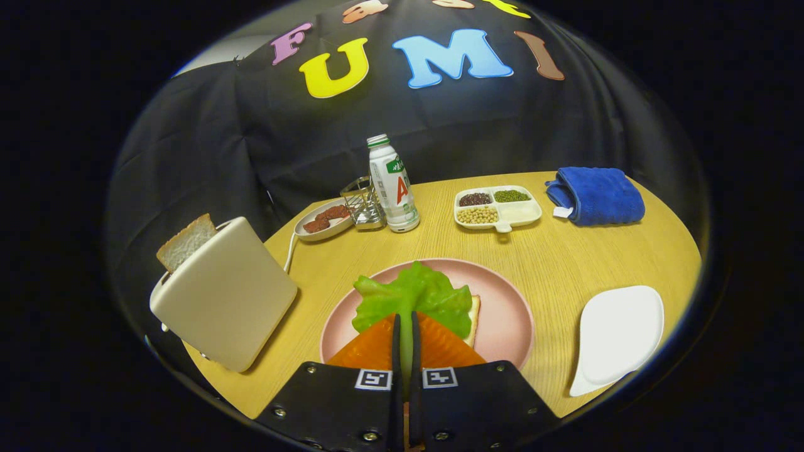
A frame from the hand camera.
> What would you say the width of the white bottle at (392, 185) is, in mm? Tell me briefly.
The width of the white bottle at (392, 185) is 64 millimeters.
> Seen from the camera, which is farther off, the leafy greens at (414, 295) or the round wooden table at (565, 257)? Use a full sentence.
Comparing the round wooden table at (565, 257) and the leafy greens at (414, 295), the more distant object is the round wooden table.
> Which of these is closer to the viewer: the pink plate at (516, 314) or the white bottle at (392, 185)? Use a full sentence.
From the camera's viewpoint, the closer of the pink plate at (516, 314) and the white bottle at (392, 185) is the pink plate.
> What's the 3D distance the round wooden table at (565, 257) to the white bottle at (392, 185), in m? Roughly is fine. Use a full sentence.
The round wooden table at (565, 257) and the white bottle at (392, 185) are 0.31 meters apart.
